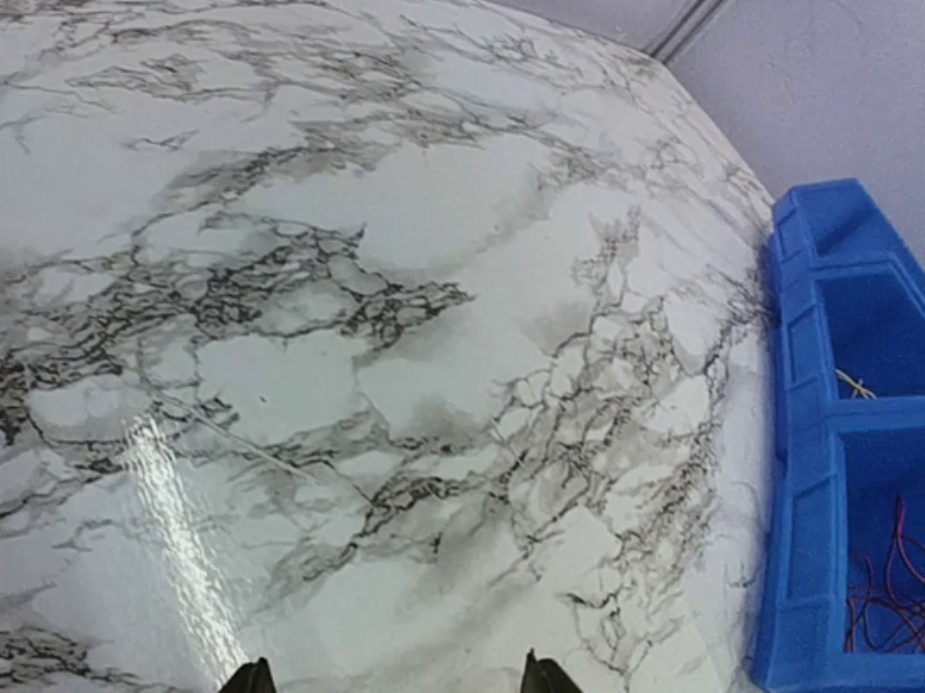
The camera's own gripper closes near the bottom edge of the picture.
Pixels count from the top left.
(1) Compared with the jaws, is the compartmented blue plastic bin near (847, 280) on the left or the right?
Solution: Right
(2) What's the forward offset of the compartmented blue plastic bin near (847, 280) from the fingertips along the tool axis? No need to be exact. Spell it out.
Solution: Twenty-six centimetres
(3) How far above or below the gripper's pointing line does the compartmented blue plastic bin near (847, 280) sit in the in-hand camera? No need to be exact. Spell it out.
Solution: Up three centimetres
